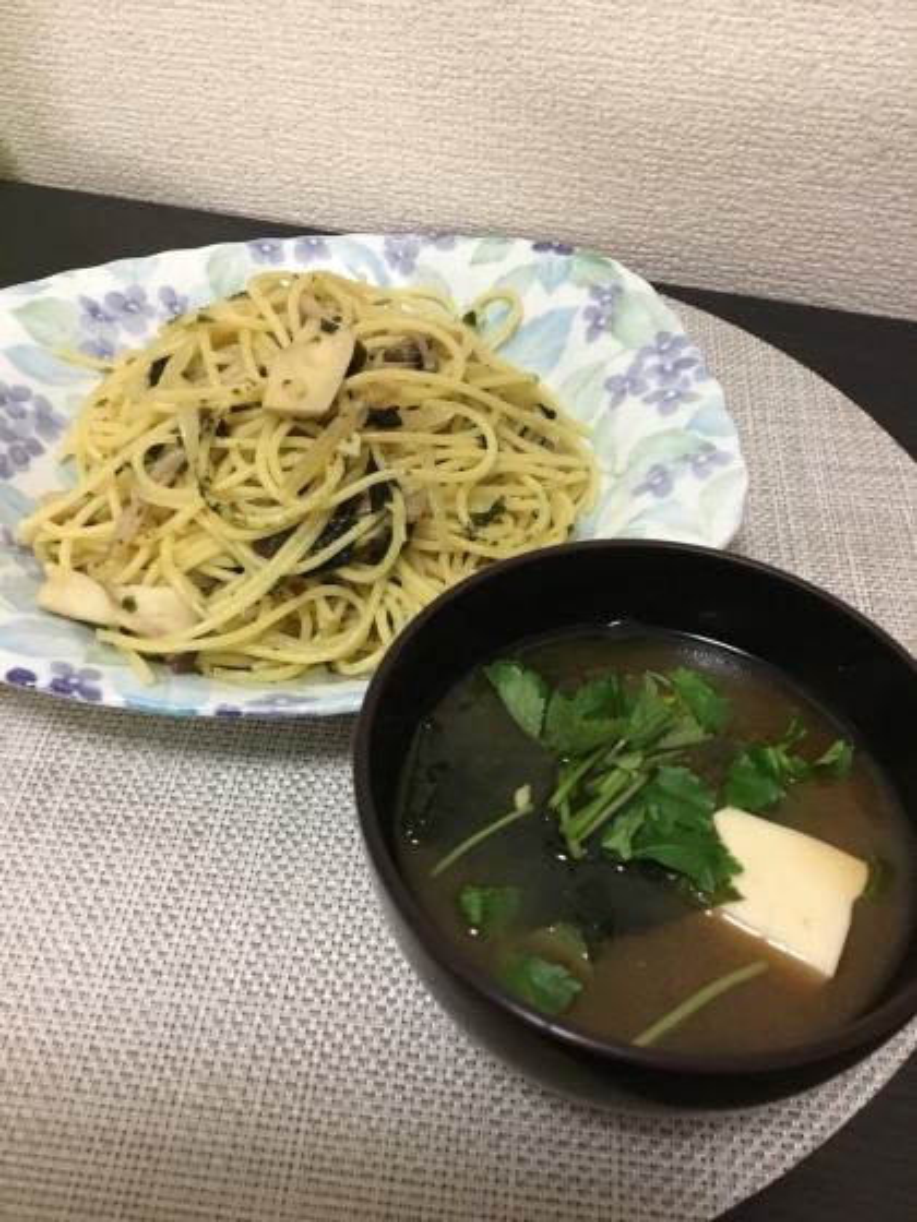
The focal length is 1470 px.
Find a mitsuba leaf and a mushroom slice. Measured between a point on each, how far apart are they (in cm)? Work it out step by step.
Mitsuba leaf: pixel (673, 830), depth ≈ 31.0 cm
Mushroom slice: pixel (116, 603), depth ≈ 40.6 cm
Offset across the image ≈ 14.8 cm
Depth offset = 40.6 - 31.0 = 9.6 cm
Straight-line distance = sqrt(offset across the image^2 + depth offset^2) = sqrt(14.8^2 + 9.6^2) = 17.6 cm
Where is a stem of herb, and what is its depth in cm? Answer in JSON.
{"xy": [699, 1002], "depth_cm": 29.4}
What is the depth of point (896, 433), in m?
0.505
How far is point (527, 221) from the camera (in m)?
0.569
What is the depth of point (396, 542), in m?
0.424
